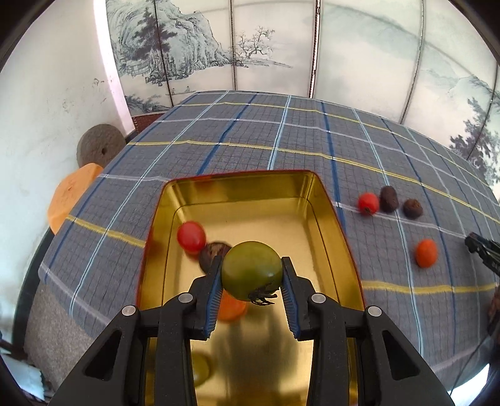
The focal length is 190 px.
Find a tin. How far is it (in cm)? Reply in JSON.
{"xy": [325, 200], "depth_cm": 18.8}
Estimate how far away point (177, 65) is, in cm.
90.9
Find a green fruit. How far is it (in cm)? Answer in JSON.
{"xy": [251, 270], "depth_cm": 9.4}
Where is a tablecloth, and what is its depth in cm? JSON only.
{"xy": [250, 137], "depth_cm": 34.8}
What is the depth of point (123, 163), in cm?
31.9
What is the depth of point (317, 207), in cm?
20.9
